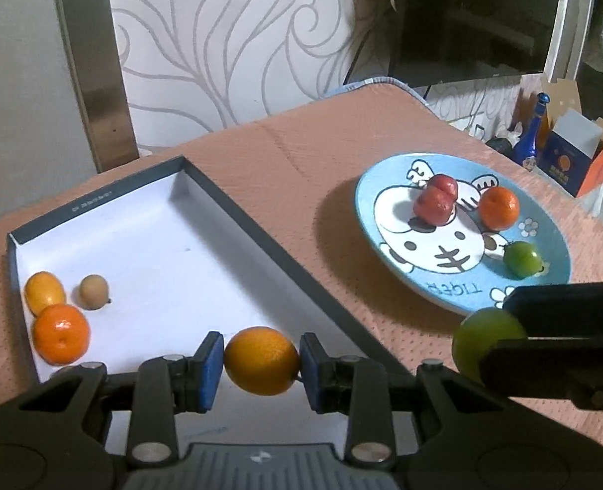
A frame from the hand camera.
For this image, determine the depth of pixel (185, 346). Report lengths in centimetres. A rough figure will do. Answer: approx. 22 centimetres
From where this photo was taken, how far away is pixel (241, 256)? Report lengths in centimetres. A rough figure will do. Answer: approx. 28 centimetres
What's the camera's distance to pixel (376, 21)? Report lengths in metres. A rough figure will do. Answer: approx. 0.58 metres
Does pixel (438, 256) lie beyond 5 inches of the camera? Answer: yes
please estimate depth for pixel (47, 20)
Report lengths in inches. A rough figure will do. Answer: approx. 11 inches
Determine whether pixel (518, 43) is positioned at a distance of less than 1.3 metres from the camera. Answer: yes
